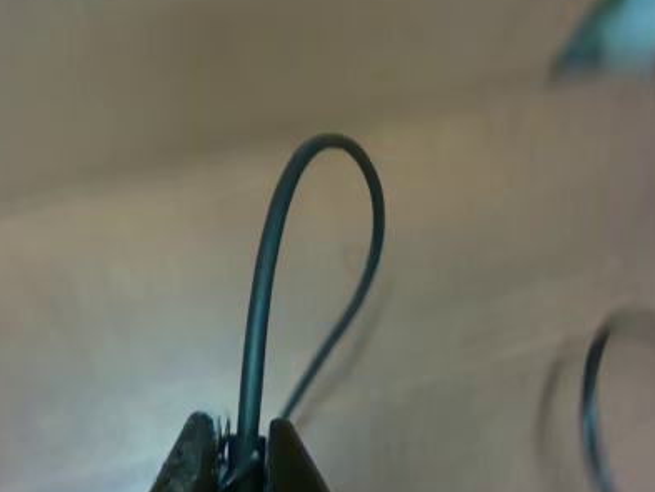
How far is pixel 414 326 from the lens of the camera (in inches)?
11.74

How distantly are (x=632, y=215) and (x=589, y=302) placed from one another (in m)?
0.067

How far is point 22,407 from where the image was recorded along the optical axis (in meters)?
0.257

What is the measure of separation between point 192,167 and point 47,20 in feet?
0.411

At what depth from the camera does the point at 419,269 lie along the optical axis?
31.3cm

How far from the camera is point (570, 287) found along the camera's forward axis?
1.041 ft

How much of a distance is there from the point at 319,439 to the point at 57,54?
0.221 meters

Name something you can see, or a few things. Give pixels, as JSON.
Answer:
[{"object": "black cable", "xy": [270, 234]}]

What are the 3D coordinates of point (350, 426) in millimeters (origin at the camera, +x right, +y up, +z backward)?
(11, -89, -272)

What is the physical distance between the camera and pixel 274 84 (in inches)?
12.03

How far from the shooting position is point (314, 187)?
13.00 inches

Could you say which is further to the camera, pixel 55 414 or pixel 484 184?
pixel 484 184

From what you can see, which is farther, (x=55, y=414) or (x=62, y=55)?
(x=55, y=414)

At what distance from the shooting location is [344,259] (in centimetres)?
31.1

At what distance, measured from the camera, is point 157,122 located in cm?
29.7

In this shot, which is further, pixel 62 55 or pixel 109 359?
pixel 109 359

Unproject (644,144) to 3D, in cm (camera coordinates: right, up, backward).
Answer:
(19.8, 6.4, -36.6)

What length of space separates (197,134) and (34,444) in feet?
0.626
